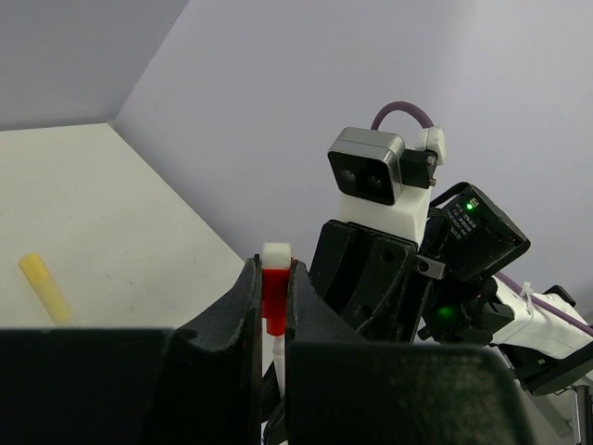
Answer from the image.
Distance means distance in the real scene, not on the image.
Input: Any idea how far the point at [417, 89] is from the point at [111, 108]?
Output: 63.9 centimeters
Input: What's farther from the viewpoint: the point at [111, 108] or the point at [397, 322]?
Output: the point at [111, 108]
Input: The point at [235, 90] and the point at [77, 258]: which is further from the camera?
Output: the point at [235, 90]
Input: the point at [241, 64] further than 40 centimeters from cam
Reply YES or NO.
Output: YES
